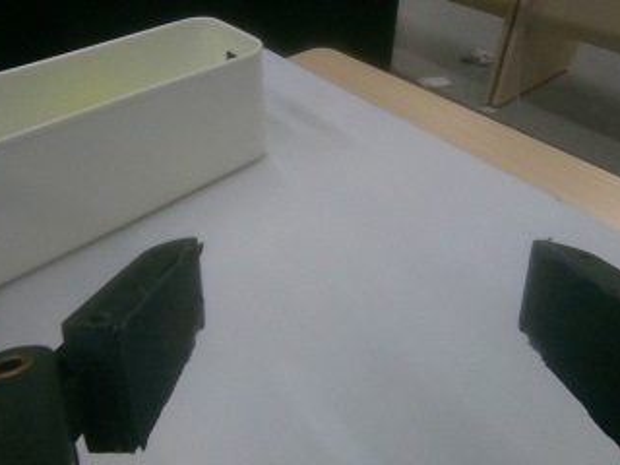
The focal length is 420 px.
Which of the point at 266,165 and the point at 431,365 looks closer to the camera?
the point at 431,365

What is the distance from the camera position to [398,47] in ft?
6.917

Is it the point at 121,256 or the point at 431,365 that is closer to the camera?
the point at 431,365

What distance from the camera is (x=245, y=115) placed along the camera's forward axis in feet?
1.081

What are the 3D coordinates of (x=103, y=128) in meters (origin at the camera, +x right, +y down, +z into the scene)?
(-0.127, -0.064, 0.263)

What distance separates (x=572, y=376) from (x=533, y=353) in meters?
0.172

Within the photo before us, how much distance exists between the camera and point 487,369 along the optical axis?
228mm

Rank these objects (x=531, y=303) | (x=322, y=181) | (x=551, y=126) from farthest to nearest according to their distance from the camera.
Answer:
(x=551, y=126) → (x=322, y=181) → (x=531, y=303)

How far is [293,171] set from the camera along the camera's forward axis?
14.05 inches

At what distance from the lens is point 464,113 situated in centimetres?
45.7

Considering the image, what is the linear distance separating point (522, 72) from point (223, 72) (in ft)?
5.560

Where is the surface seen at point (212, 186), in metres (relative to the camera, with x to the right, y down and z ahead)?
(-0.079, -0.037, 0.345)

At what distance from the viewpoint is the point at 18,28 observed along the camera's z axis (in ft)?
3.397

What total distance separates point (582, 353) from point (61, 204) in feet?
0.949

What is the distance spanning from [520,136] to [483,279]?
0.223 meters

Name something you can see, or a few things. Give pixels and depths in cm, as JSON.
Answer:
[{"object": "white bin", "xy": [88, 146], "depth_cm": 26.3}]

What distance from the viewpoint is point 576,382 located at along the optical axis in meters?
0.082

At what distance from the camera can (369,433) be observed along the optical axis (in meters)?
0.208
